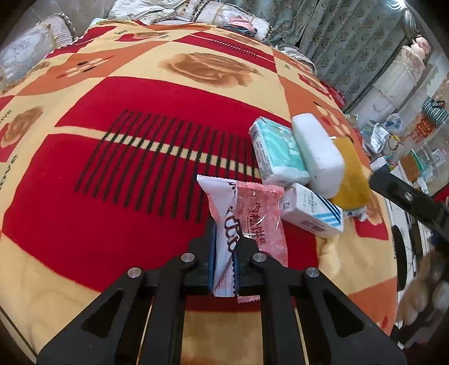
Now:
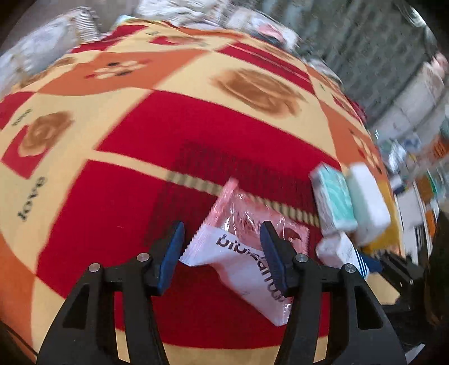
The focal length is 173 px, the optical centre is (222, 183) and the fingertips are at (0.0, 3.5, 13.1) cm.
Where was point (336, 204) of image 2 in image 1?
[275, 151]
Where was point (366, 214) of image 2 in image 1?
[312, 160]
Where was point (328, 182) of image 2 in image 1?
[264, 131]
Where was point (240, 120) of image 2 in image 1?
[176, 90]
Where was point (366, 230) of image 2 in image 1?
[315, 177]
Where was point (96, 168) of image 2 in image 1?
[52, 139]
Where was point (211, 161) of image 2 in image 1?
[143, 122]
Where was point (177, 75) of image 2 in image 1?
[130, 63]
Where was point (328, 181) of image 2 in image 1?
[264, 130]
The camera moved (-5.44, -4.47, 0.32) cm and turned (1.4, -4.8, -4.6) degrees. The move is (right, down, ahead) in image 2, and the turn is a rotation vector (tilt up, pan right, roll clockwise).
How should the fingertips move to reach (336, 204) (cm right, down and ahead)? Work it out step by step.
Same point in image 1: (275, 151)
Lens distortion: too large to triangulate
Estimated depth: about 15.2 cm
Right of the camera: about 12.0 cm
Down from the camera: about 2.2 cm
From the fingertips = (right, down, depth) - fingertips = (12.0, 2.2, 15.2) - (0.0, 3.5, 13.1) = (12.0, -1.3, 2.1) cm
Is that point where the fingertips would close? no
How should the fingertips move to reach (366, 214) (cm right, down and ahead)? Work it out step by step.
Same point in image 1: (312, 160)
Lens distortion: too large to triangulate
Estimated depth: about 13.3 cm
Right of the camera: about 15.1 cm
Down from the camera: about 3.2 cm
From the fingertips = (right, down, depth) - fingertips = (15.1, 3.2, 13.3) - (0.0, 3.5, 13.1) = (15.1, -0.3, 0.2) cm
Is that point where the fingertips would close? no
